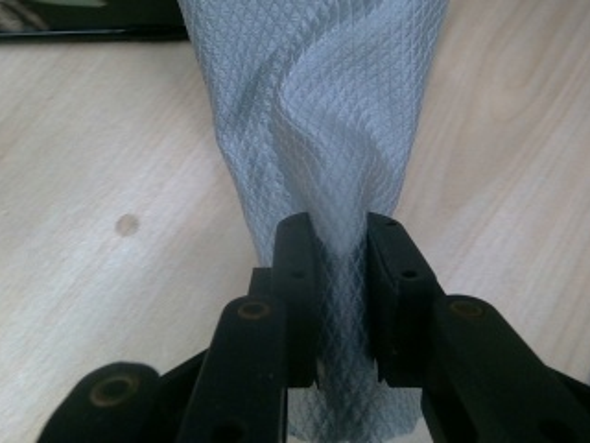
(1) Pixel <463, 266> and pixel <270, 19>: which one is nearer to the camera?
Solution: pixel <270, 19>
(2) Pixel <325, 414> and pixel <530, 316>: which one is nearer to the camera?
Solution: pixel <325, 414>
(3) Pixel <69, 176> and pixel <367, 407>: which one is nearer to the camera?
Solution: pixel <367, 407>
